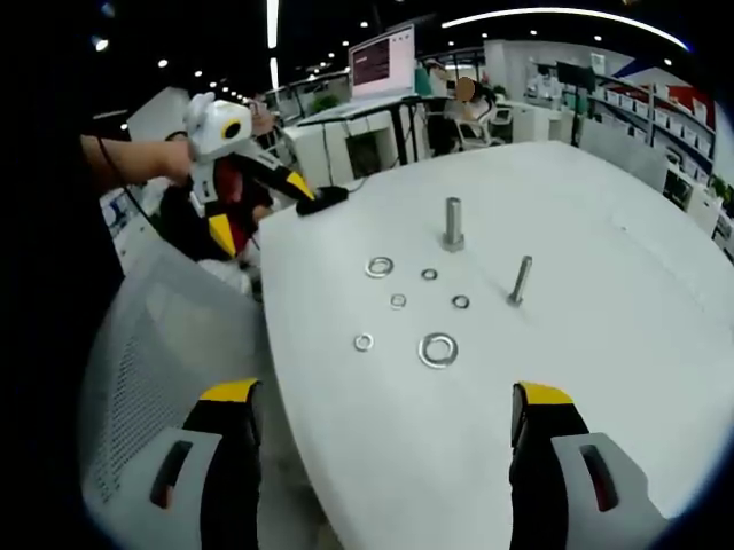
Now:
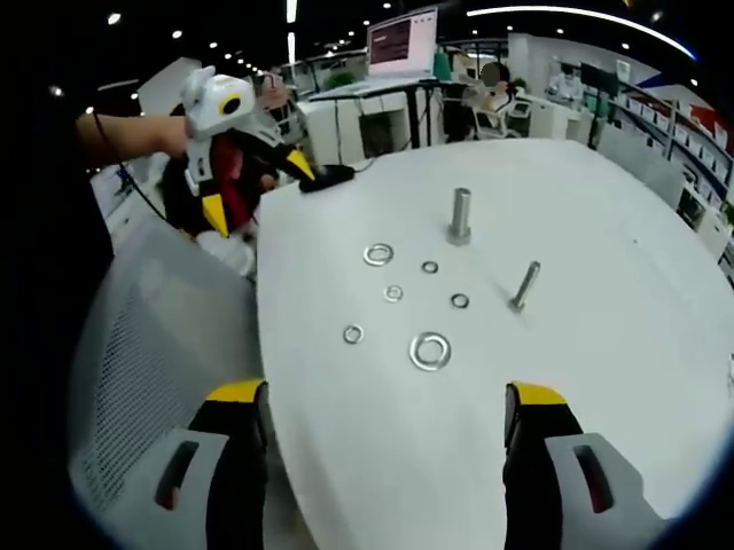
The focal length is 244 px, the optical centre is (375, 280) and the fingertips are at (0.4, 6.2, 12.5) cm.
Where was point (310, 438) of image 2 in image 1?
[328, 444]
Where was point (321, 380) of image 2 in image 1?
[336, 388]
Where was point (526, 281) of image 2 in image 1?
[521, 275]
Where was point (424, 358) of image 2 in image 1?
[432, 357]
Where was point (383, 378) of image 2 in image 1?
[395, 380]
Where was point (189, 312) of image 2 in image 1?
[200, 330]
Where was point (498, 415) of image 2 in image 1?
[505, 413]
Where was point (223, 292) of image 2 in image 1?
[231, 312]
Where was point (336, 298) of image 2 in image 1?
[343, 310]
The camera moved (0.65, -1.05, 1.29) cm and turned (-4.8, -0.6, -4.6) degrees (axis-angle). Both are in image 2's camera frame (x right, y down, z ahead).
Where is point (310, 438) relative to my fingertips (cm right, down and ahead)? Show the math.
Same point in image 1: (328, 444)
Lens distortion: significant, but it mostly cancels in the depth
Without the rotation = (328, 444) rotated by (4.8, 0.6, 4.6) degrees = (321, 412)
Disparity in y = 412 - 438 = -26 px
Pixels from centre = 412 - 280 = 132 px
Depth = (focal length × move down - pixels from centre × move ahead) / disparity = (244 × (-1.05) - 132 × 1.29) / (-26) = (-256.2 - 170.28) / (-26) = -426.48 / (-26) = 16.4 cm
Right of the camera ≈ -5.4 cm
Down from the camera ≈ 13.0 cm
From the fingertips = (right, down, depth) - fingertips = (-5.4, 13.0, 16.4) - (0.4, 6.2, 12.5) = (-5.8, 6.8, 3.9) cm
Is that point where the fingertips would close? no
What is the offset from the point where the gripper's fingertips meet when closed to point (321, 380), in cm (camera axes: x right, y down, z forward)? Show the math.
Same point in image 1: (336, 388)
Lens distortion: small
Without the rotation = (336, 388) rotated by (4.8, 0.6, 4.6) degrees = (332, 361)
Disparity in y = 361 - 380 = -19 px
Pixels from centre = 361 - 280 = 81 px
Depth = (focal length × move down - pixels from centre × move ahead) / disparity = (244 × (-1.05) - 81 × 1.29) / (-19) = (-256.2 - 104.49) / (-19) = -360.69 / (-19) = 19.0 cm
Right of the camera ≈ -4.5 cm
Down from the camera ≈ 8.5 cm
From the fingertips = (right, down, depth) - fingertips = (-4.5, 8.5, 19.0) - (0.4, 6.2, 12.5) = (-4.9, 2.3, 6.5) cm
Is that point where the fingertips would close? no
